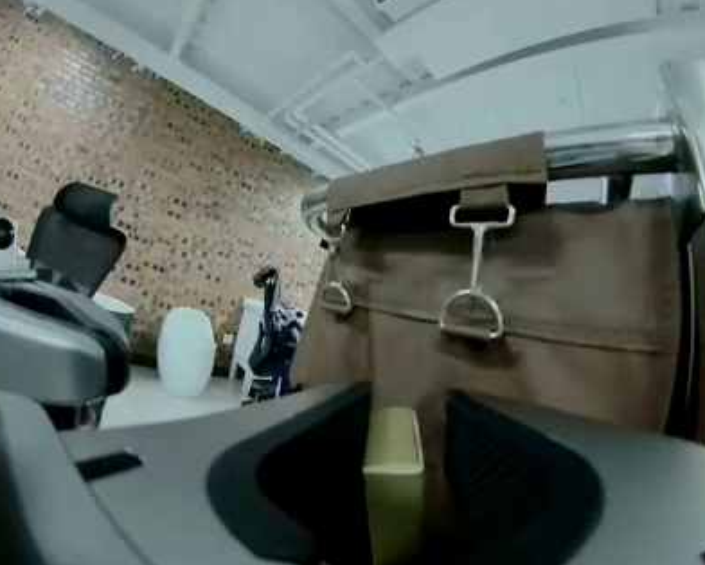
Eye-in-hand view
brown cart bag (x, y): 556,333
measured distance the surface at 599,105 to the surface at 653,340: 9ft
the surface at 454,40 distance from viewpoint: 4ft
